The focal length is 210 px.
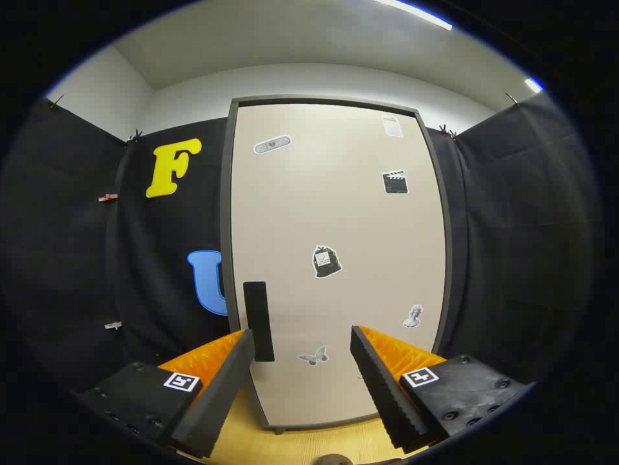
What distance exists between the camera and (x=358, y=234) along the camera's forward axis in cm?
28.4

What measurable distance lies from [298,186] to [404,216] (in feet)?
0.533

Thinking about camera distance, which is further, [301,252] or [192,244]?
[192,244]

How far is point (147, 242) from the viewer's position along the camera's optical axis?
0.686 m

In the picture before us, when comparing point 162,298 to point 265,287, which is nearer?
point 265,287

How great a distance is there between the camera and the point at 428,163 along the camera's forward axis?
1.003 ft

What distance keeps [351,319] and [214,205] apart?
0.686 meters

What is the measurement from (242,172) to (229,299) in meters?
0.203

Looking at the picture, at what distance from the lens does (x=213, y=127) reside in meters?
0.774

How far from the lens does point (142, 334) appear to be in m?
0.591

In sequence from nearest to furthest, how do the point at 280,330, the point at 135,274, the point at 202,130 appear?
the point at 280,330 → the point at 135,274 → the point at 202,130

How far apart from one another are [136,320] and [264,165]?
0.920 meters

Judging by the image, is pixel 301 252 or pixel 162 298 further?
pixel 162 298

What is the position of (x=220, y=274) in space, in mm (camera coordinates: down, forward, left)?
(170, 700, 321)

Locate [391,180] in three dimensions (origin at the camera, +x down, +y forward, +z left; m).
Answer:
(-0.091, 0.297, -0.125)

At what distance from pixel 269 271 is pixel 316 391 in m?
0.251

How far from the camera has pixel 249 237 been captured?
0.888ft

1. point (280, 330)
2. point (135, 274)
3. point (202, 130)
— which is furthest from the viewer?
point (202, 130)

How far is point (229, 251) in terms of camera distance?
0.266m

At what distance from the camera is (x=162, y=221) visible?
0.709 metres

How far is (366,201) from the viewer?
29.0 cm

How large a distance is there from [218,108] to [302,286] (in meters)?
1.071

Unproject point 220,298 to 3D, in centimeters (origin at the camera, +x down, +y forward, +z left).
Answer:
(26.8, 67.8, 31.7)
